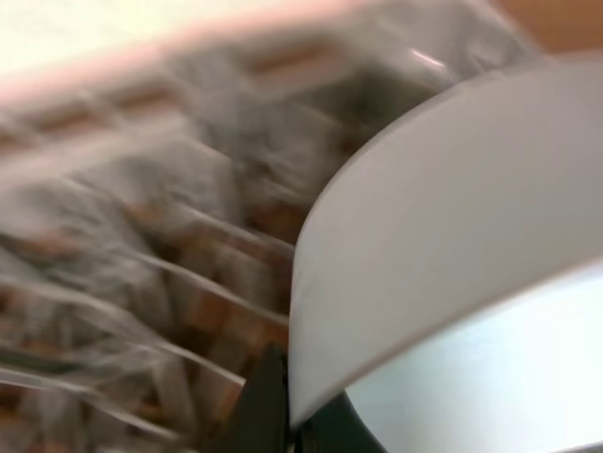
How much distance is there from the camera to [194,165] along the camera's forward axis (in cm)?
25.2

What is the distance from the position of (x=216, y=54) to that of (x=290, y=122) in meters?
0.072

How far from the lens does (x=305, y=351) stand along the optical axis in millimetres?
80

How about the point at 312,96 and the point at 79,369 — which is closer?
the point at 79,369

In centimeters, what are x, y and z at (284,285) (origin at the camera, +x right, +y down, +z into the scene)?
(-1.0, 3.3, 23.0)

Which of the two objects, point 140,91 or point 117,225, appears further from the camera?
point 117,225

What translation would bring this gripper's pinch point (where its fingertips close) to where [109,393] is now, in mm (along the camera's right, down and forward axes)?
(-92, 50, 106)

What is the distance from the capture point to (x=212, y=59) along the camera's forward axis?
202 mm

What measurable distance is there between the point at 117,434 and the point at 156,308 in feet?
0.207

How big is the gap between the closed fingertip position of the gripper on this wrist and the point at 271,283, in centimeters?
13.5

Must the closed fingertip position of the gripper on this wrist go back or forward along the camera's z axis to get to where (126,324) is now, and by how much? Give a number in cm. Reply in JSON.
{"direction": "forward", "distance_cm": 12.0}

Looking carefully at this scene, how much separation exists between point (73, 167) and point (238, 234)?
0.324 feet

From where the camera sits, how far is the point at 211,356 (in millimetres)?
212

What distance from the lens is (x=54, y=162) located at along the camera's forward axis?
0.212 metres

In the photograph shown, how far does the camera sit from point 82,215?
243mm

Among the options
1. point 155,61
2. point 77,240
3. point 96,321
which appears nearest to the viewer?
point 155,61

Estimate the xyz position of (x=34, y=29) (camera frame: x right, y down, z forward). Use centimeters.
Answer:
(-16.7, -12.3, 24.3)

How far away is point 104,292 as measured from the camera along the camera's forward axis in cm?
22.1

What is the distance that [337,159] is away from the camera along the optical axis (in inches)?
10.48

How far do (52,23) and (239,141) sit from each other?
139 mm

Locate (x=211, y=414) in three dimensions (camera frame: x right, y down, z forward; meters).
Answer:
(-0.045, 0.094, 0.201)

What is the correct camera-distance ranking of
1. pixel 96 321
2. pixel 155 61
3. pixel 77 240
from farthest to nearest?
pixel 77 240 → pixel 96 321 → pixel 155 61

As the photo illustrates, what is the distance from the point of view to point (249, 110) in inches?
9.40

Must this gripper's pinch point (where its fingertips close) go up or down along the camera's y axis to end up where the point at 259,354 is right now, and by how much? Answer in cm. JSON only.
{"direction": "down", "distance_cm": 3.3}

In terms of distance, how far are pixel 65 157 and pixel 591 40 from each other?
298 millimetres

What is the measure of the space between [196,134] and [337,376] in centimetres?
19.7
